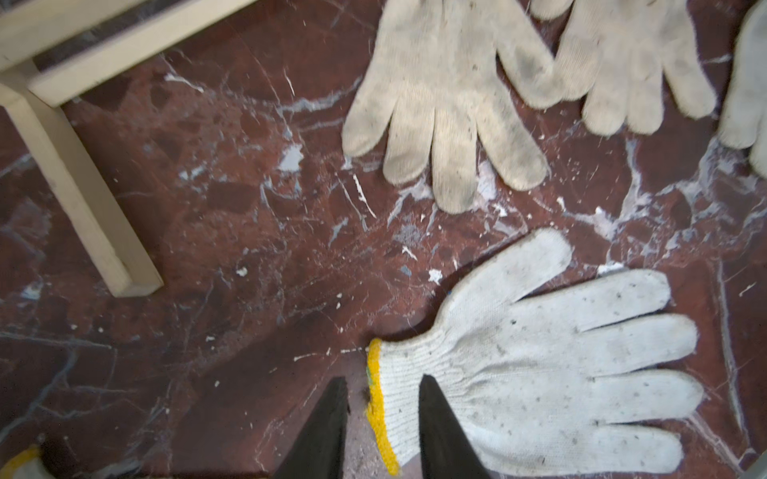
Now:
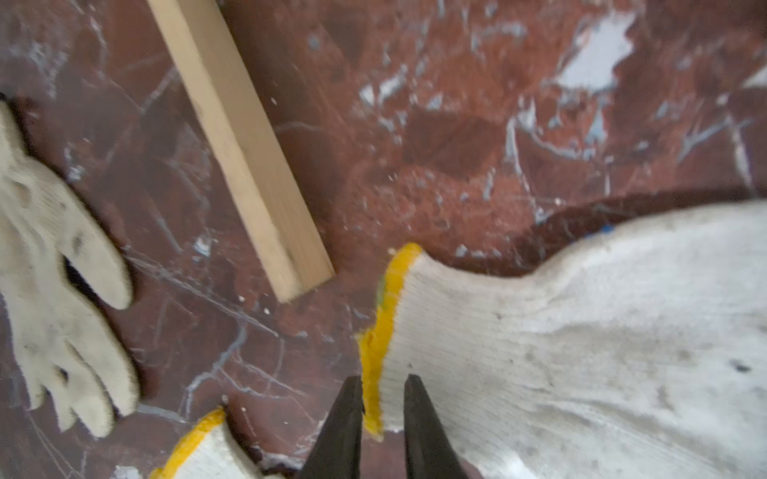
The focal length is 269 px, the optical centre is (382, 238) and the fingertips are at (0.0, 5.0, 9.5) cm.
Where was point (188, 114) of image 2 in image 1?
[32, 189]
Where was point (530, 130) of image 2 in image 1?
[270, 188]
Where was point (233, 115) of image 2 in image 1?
[82, 186]
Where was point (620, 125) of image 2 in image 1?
[305, 184]
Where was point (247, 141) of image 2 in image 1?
[92, 200]
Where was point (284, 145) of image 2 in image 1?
[122, 205]
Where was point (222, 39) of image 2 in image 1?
[73, 142]
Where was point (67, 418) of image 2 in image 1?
out of view
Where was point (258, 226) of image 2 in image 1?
[98, 249]
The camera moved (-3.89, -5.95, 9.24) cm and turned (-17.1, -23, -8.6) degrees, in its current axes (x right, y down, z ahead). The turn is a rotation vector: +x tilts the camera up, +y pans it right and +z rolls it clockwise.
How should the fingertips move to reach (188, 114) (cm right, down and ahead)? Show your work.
Same point in image 1: (32, 189)
Lens distortion: small
With the camera's turn undone = (32, 189) rotated by (17.1, 23, 8.6) degrees = (223, 94)
Disparity in x = 223 - 188 = 35 px
Pixels from centre = 223 - 382 = -159 px
Depth = (focal length * move right - pixels from centre * move ahead) / disparity = (269 * (-3.89) - (-159) * 9.24) / 35 = (-1046.41 - (-1469.16)) / 35 = 422.75 / 35 = 12.1 cm
Right of the camera ≈ -8.7 cm
Down from the camera ≈ -5.2 cm
Offset = (right, down, depth) - fingertips = (-8.7, -5.2, 12.1) - (0.0, 5.0, 9.5) = (-8.7, -10.2, 2.6) cm
Would the fingertips close on that exact spot? no
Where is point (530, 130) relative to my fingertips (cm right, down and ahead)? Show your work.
Same point in image 1: (270, 188)
Lens distortion: small
With the camera's turn undone = (270, 188) rotated by (17.1, 23, 8.6) degrees = (394, 95)
Disparity in x = 394 - 530 = -136 px
Pixels from centre = 394 - 382 = 12 px
Depth = (focal length * move right - pixels from centre * move ahead) / disparity = (269 * (-3.89) - 12 * 9.24) / (-136) = (-1046.41 - 110.88) / (-136) = -1157.29 / (-136) = 8.5 cm
Right of the camera ≈ 4.7 cm
Down from the camera ≈ -3.2 cm
Offset = (right, down, depth) - fingertips = (4.7, -3.2, 8.5) - (0.0, 5.0, 9.5) = (4.7, -8.2, -1.0) cm
Would the fingertips close on that exact spot? no
